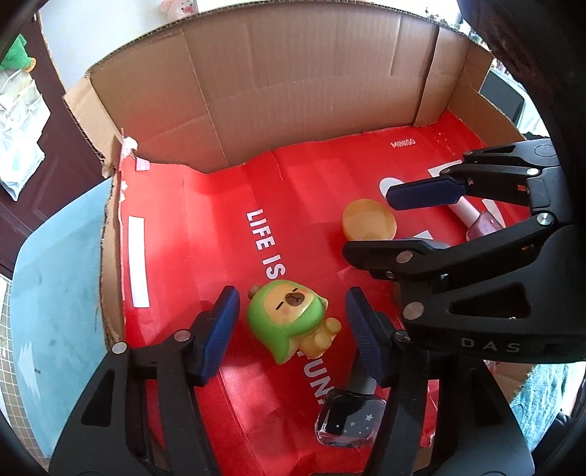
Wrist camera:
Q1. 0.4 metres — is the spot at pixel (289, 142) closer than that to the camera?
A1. Yes

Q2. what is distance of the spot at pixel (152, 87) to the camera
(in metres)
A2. Around 0.10 metres.

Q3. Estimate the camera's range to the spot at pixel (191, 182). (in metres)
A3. The spot at pixel (191, 182) sits about 0.16 metres away.

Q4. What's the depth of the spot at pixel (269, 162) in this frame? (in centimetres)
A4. About 19 centimetres.

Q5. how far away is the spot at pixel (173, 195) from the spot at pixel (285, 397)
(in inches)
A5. The distance is about 6 inches.

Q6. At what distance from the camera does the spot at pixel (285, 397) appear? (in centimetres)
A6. 11 centimetres from the camera.

